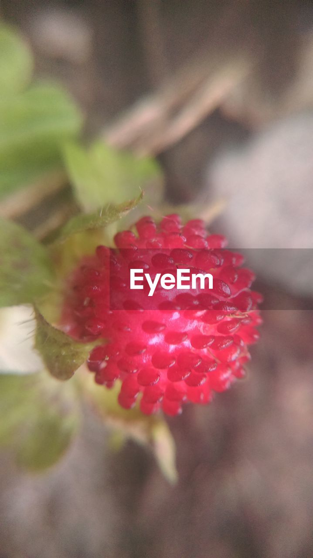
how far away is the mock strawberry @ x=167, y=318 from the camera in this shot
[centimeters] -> about 3.5 cm
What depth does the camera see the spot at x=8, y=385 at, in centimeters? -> about 4.9 cm
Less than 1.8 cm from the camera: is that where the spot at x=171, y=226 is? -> no
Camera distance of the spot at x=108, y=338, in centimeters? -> about 3.6 cm
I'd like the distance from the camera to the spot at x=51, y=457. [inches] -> about 2.0 in
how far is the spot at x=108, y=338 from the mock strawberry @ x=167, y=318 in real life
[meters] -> about 0.004 m
